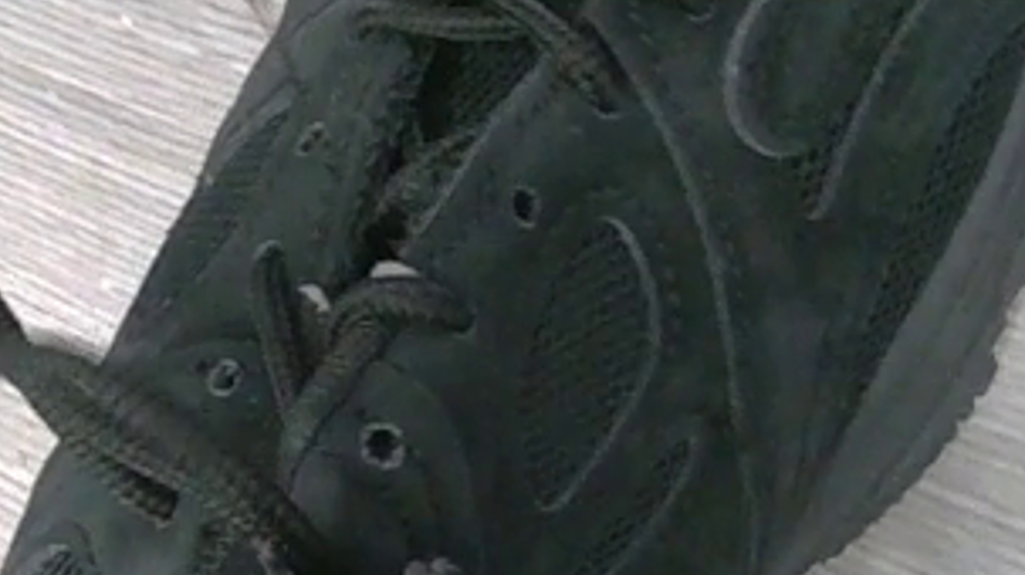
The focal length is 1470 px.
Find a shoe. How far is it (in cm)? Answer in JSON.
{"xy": [637, 191], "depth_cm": 15.6}
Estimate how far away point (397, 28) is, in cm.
16.7
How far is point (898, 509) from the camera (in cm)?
21.8
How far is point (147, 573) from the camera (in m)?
0.159
